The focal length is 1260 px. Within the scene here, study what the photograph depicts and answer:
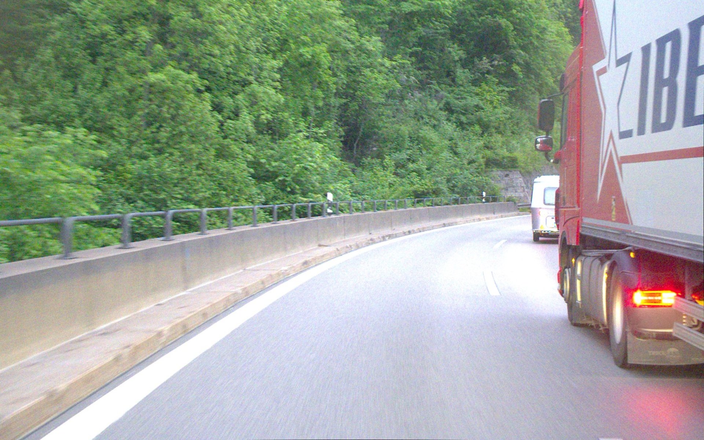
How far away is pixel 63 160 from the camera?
3581cm

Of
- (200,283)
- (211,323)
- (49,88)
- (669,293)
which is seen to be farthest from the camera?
(49,88)

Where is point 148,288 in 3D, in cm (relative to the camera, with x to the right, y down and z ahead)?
(-230, 83, 1438)

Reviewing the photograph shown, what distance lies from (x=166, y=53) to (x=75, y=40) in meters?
4.16

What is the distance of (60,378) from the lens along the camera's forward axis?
30.2 ft

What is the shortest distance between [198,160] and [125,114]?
11.8ft

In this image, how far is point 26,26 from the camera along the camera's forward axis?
5629cm

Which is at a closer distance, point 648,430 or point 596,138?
point 648,430

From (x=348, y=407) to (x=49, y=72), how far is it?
4711cm

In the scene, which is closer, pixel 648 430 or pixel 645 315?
pixel 648 430

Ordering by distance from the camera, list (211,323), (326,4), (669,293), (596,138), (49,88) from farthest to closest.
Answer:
(326,4), (49,88), (211,323), (596,138), (669,293)

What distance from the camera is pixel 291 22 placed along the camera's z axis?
63.9 metres

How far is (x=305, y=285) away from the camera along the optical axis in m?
20.8

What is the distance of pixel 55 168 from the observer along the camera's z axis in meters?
34.2

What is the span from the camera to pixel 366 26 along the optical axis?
79.6m

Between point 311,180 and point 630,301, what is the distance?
4734 cm

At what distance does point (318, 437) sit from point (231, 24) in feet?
160

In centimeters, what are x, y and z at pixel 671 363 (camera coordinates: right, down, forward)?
(257, 117, 1006)

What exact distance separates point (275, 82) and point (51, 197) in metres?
35.6

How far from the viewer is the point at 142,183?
5033cm

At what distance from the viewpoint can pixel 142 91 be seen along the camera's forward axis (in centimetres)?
6435

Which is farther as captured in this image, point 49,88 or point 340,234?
point 49,88

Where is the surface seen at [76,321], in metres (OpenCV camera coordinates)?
(-2.46, 0.95, 11.32)
